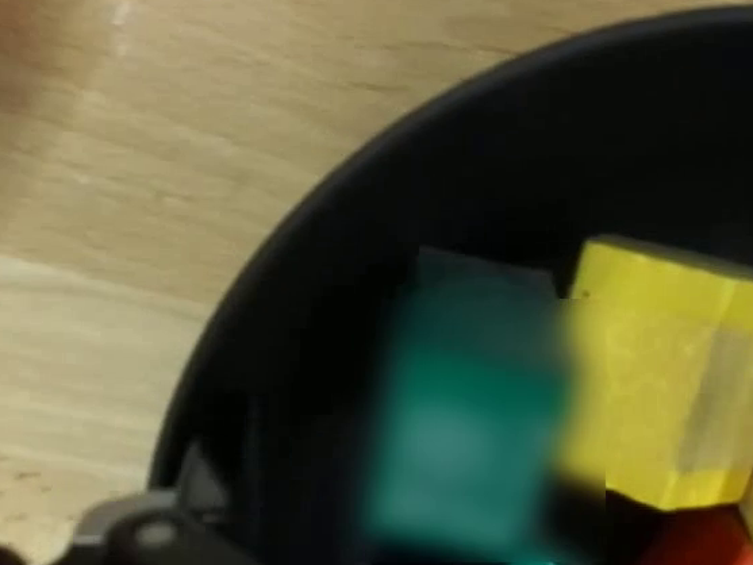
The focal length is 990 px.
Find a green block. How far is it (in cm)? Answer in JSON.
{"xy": [475, 380], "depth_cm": 15.2}
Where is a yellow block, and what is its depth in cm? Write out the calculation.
Pixel: (684, 319)
Opposite edges: (635, 499), (700, 256)
Span in the image = sqrt((700 - 635)**2 + (499 - 256)**2) = 252 px
Actual span ~ 4.1 cm
Depth = focal length * actual span / span in the image = 990 * 4.1 / 252 = 16.1 cm
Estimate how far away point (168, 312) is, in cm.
20.1
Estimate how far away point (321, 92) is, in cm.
18.8
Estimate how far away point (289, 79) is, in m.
0.19
